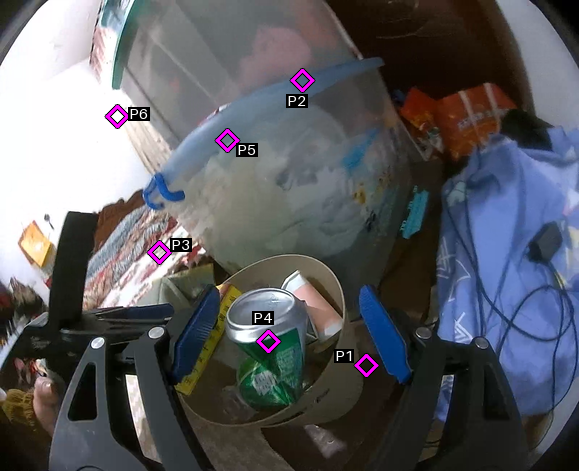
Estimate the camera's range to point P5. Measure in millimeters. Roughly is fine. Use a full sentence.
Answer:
The photo places point P5 at a depth of 187 mm.
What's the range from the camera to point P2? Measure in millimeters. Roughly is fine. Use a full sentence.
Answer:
In camera coordinates, point P2 has a depth of 200 mm.
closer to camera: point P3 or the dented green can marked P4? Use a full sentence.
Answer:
Out of point P3 and the dented green can marked P4, closest to the camera is the dented green can marked P4.
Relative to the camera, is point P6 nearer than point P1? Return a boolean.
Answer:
False
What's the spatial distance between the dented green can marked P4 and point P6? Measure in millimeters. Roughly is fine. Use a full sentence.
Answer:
In the real scene, the dented green can marked P4 and point P6 are separated by 2869 mm, point to point.
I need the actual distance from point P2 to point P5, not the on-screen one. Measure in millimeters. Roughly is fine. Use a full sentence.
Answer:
From point P2 to point P5 it is 106 mm.
